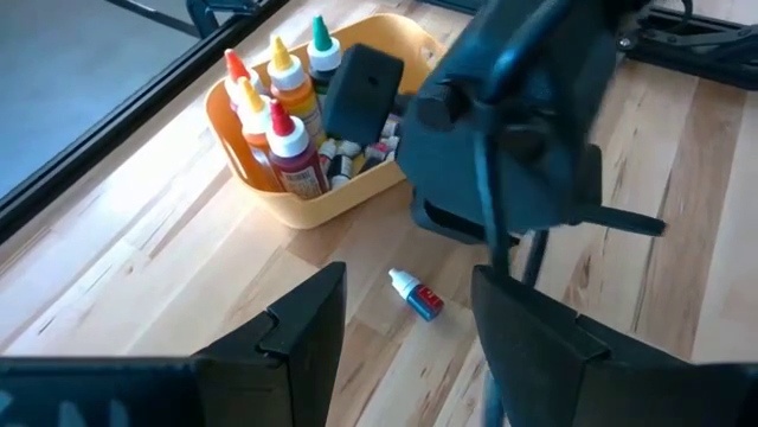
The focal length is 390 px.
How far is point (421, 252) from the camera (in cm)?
32.5
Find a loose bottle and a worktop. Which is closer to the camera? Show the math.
Loose bottle: pixel (416, 294), depth ≈ 28.8 cm
Worktop: pixel (141, 261), depth ≈ 34.0 cm
Compare the depths: 28.8 < 34.0
Closer: loose bottle
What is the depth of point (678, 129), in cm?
37.4
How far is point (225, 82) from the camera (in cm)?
30.8
